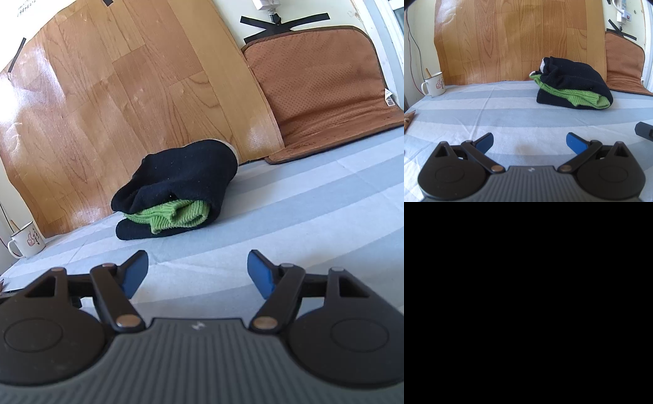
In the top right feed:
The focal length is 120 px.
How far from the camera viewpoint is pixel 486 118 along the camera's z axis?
0.230 meters

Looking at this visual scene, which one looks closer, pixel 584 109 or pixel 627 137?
pixel 627 137

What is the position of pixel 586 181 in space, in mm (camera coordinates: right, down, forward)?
(28, 38, 45)

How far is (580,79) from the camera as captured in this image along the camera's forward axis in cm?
23.1

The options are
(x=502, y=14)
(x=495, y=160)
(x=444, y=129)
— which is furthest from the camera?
(x=502, y=14)

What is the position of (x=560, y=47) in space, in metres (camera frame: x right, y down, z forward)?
(0.110, -0.223, 0.389)

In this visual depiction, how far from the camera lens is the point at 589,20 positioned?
0.319 m

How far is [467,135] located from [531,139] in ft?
0.379

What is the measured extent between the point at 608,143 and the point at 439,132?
0.322 m

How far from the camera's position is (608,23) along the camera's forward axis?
12.56 inches

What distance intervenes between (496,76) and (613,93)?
446 mm

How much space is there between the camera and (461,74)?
0.436 m

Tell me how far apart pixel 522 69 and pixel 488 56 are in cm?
14.8

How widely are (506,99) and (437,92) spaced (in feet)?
0.990

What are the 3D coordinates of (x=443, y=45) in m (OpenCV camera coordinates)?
(-0.384, -0.268, 0.351)

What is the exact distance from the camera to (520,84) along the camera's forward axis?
1.312ft

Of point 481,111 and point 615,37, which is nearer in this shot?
point 481,111

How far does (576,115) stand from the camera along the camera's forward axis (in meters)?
0.226

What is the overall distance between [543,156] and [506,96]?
20.6 centimetres

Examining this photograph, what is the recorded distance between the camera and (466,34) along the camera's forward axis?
1.137 feet

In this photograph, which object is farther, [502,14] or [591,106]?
[502,14]

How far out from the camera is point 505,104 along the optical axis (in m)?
0.275

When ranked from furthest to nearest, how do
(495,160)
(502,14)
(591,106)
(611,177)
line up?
1. (502,14)
2. (591,106)
3. (495,160)
4. (611,177)
